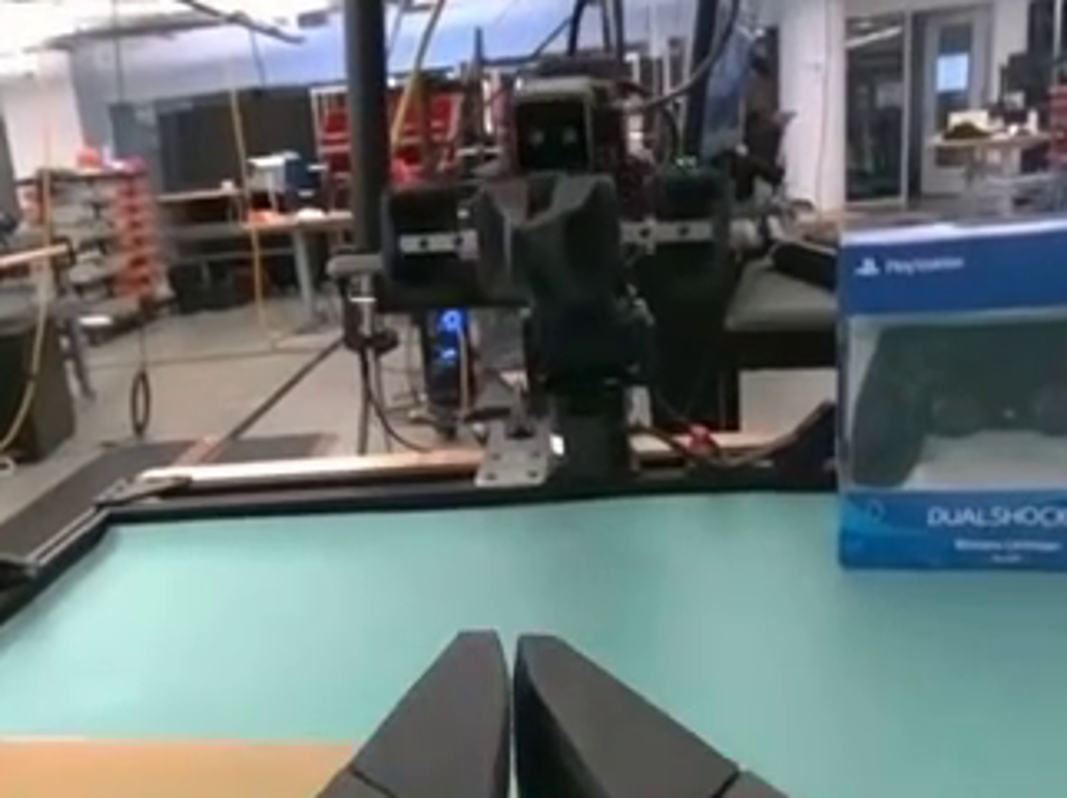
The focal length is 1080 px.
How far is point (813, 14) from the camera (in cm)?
530.9
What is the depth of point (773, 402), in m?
1.21
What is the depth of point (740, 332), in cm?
117.9
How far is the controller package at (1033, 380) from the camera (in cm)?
63.8
